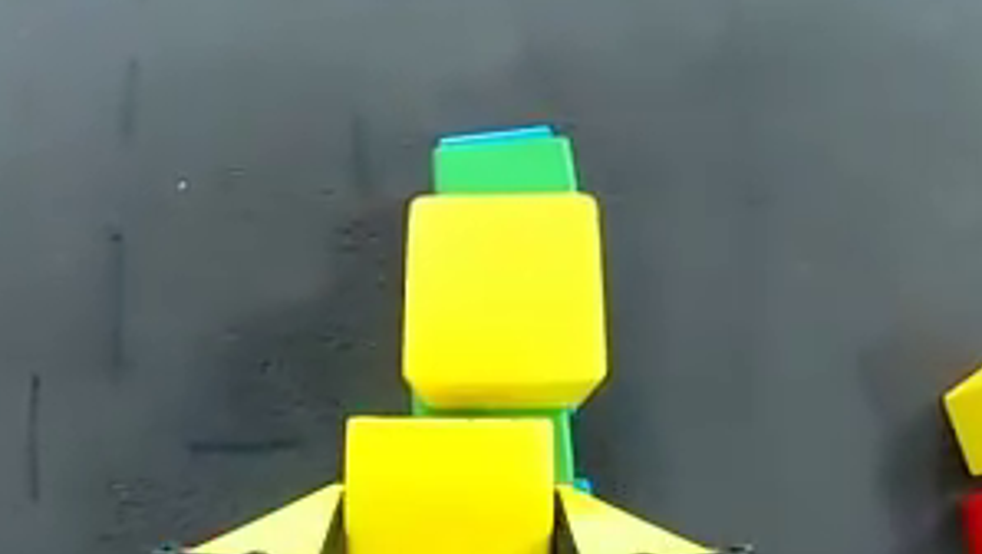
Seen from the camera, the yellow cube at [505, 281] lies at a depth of 0.109 meters.
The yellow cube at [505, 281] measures 0.031 meters across.
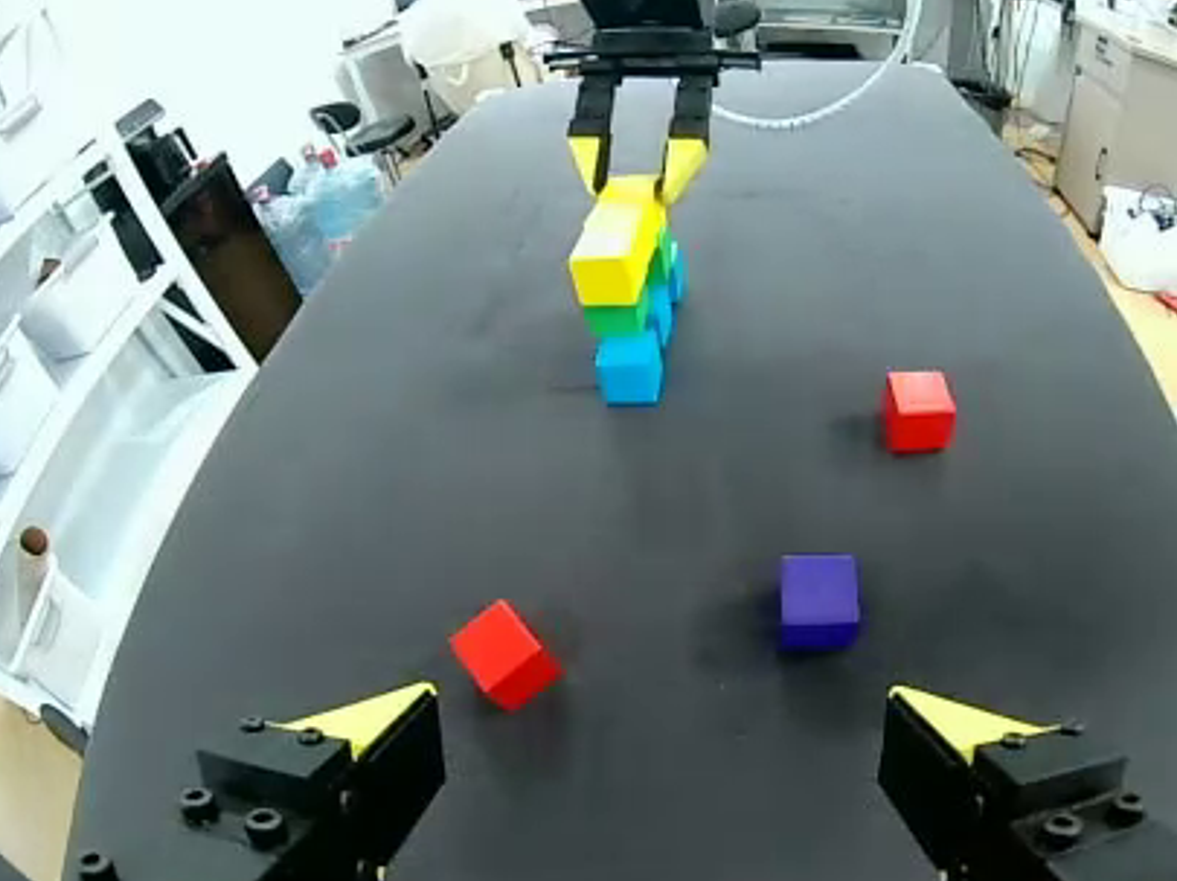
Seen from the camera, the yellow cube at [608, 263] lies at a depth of 0.289 meters.
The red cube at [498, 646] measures 0.040 meters across.
